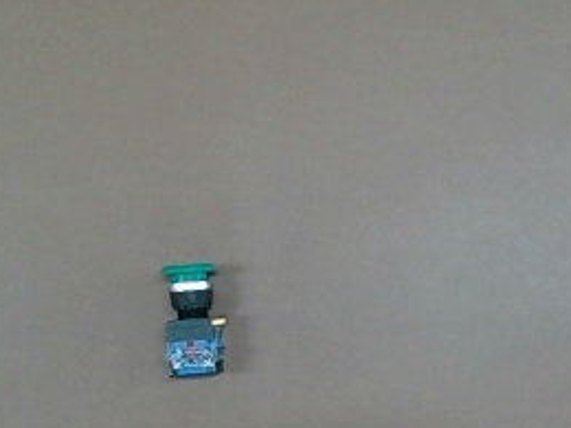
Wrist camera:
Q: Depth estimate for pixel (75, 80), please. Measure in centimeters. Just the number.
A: 66.5
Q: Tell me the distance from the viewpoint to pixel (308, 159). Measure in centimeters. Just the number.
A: 63.0
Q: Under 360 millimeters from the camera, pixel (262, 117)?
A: no
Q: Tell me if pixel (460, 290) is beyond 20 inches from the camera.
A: yes
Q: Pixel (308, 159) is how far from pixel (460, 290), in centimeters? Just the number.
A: 14.5
